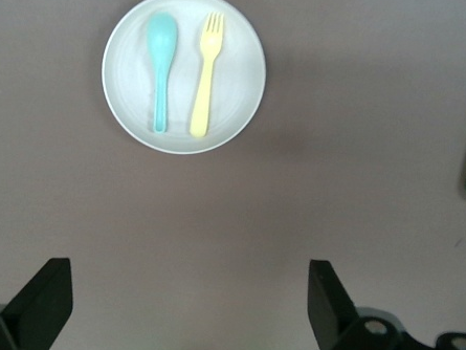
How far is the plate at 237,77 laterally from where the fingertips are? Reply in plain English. Estimate: 37 mm right.
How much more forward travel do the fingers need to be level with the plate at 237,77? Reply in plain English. 360 mm more.
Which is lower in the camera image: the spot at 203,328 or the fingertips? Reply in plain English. The spot at 203,328 is lower in the camera image.
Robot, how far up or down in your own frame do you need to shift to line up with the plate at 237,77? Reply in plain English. A correction of 102 mm up.
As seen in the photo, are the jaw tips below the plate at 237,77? Yes.
